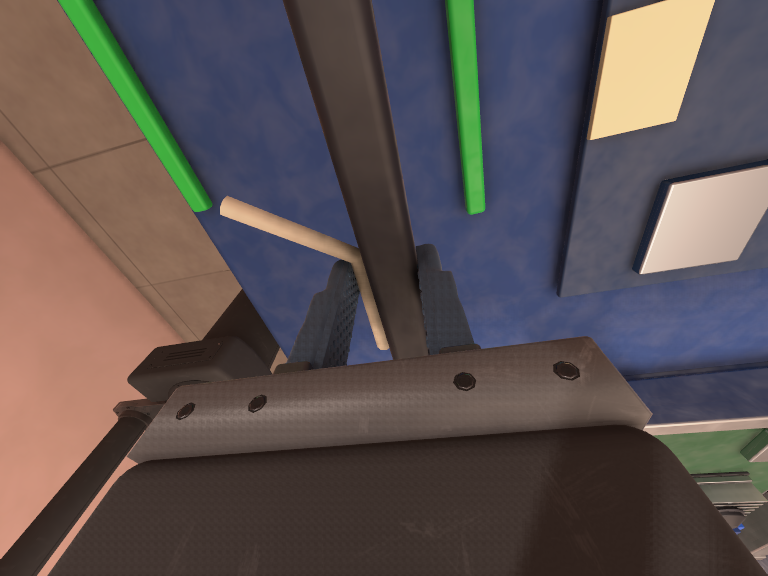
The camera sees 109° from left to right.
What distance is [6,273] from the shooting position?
40.51 inches

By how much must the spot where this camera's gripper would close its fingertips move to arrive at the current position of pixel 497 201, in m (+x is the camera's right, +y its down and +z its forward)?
(0.167, -0.116, 0.252)

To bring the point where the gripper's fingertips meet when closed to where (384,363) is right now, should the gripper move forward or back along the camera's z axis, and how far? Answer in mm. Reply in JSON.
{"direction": "back", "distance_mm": 85}

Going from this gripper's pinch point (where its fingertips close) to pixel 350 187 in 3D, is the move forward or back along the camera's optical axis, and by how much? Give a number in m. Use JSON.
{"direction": "back", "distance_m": 0.046}

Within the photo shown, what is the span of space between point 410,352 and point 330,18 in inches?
5.76

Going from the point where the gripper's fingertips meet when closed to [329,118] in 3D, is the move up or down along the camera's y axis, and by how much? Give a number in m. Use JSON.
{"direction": "up", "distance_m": 0.047}

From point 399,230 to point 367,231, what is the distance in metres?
0.01

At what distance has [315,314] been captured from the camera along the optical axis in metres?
0.12

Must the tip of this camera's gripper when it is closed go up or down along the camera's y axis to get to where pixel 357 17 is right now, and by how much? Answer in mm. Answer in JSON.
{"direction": "up", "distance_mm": 67}

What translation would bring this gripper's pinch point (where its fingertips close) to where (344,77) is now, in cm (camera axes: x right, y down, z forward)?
(-1.4, -5.6, -6.6)

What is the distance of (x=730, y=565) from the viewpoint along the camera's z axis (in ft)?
0.11

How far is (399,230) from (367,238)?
0.048ft

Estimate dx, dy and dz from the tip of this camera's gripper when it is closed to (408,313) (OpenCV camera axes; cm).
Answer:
(1.1, 2.5, -0.9)

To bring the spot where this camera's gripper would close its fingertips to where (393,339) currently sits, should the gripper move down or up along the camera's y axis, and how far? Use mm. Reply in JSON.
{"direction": "down", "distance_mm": 41}

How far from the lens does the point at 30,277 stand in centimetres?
109.0

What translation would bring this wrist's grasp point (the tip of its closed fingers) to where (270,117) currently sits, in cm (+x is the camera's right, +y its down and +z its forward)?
(-14.8, -20.9, 20.1)

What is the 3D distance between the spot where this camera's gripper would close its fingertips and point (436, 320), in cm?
6.5

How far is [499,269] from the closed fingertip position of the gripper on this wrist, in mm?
376

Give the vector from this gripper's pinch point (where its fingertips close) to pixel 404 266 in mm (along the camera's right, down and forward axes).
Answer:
(8, 2, -26)

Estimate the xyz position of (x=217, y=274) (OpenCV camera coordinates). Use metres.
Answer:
(-0.852, -0.069, 1.404)
